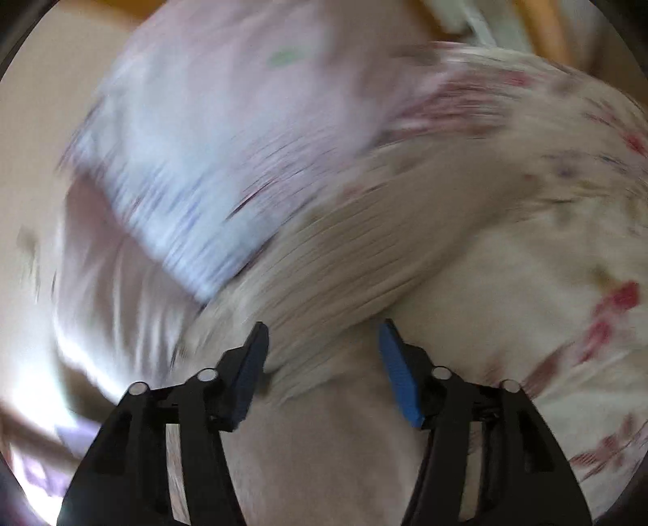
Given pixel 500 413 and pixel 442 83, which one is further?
pixel 442 83

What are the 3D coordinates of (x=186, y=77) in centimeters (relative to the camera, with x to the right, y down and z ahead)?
(-15.0, -20.3, 18.5)

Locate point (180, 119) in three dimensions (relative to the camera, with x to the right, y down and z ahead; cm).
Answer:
(-15.8, -15.8, 21.0)

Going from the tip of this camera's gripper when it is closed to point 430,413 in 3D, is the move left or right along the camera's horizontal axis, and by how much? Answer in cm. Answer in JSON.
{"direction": "right", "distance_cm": 3.3}

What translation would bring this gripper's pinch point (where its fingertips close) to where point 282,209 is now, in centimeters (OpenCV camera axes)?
(-4.7, -9.7, 14.5)

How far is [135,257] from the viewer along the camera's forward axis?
0.309 meters

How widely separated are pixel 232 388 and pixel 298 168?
0.221m

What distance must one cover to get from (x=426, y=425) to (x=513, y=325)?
9.9 cm

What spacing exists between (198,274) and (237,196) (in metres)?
0.134

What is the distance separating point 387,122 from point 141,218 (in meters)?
0.337

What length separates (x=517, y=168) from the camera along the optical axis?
0.143 m

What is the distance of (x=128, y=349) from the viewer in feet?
1.072

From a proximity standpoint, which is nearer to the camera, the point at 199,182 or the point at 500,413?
the point at 500,413

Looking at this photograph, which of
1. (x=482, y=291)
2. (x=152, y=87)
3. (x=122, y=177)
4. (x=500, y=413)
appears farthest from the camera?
(x=122, y=177)

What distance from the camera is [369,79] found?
21.2cm

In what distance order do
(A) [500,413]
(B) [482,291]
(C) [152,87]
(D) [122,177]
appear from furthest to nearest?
(D) [122,177] → (C) [152,87] → (B) [482,291] → (A) [500,413]

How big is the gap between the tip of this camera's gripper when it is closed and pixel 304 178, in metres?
0.178

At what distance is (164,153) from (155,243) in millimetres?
131

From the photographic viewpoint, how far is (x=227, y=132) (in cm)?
21.9

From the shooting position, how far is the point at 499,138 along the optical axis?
0.159 m

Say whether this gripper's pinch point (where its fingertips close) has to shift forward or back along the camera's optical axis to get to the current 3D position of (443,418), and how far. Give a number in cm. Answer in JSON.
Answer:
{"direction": "back", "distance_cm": 7.3}

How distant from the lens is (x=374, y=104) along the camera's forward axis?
0.221 meters

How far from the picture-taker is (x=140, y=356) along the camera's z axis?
1.123ft

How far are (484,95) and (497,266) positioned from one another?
189 millimetres

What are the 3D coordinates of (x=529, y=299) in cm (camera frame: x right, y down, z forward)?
(12.7, 2.3, 11.4)

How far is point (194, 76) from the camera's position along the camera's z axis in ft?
0.609
